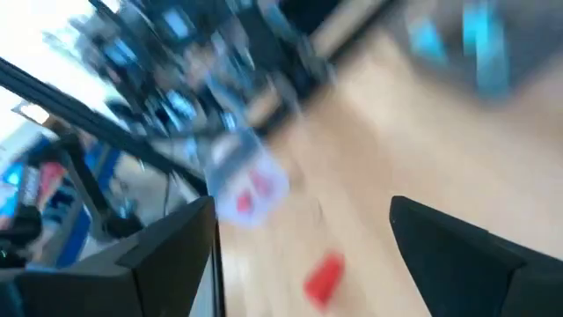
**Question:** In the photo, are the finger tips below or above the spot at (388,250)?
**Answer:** Above.

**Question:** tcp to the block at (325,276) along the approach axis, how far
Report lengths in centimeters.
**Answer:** About 19.3 cm.

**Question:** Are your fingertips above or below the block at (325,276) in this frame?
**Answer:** Above.

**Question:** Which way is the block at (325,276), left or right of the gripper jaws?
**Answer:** Right.

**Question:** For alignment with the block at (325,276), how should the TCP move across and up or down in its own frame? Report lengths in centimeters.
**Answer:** Right: 4.7 cm, down: 21.9 cm.

